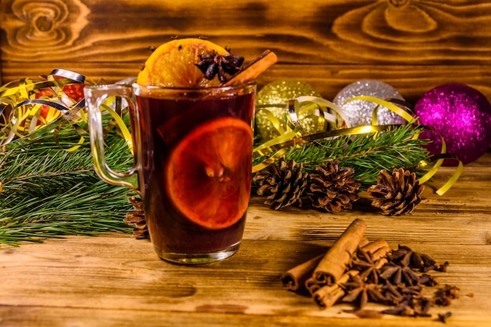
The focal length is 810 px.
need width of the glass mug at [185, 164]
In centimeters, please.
~12.1 centimeters.
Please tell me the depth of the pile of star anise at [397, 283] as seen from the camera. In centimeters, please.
~51.8 centimeters.
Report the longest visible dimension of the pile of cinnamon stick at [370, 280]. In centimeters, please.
~11.1 centimeters.
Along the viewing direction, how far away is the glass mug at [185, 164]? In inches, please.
~20.9 inches.
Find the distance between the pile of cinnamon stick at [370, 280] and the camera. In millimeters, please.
~524 millimeters.
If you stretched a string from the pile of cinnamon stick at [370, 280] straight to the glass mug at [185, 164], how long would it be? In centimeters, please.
~14.2 centimeters.
